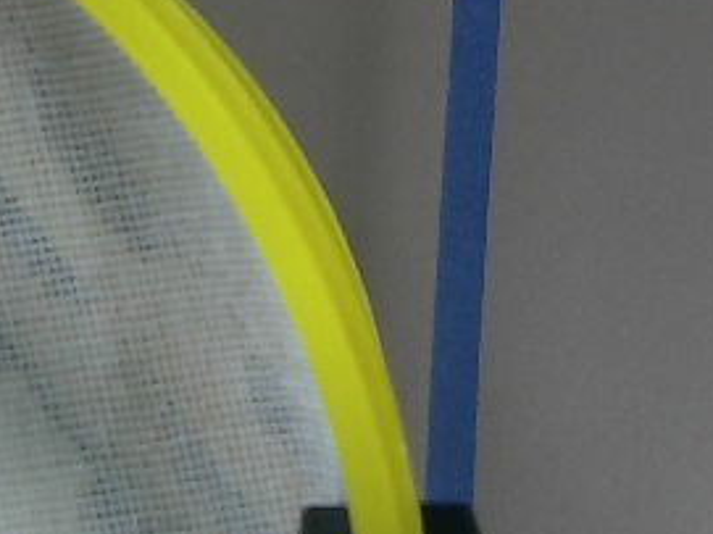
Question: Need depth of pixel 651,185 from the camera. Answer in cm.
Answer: 25.4 cm.

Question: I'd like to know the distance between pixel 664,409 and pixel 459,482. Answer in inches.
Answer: 1.8 in.

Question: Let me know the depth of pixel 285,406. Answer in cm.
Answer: 16.1 cm.

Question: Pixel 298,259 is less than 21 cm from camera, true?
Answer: Yes.

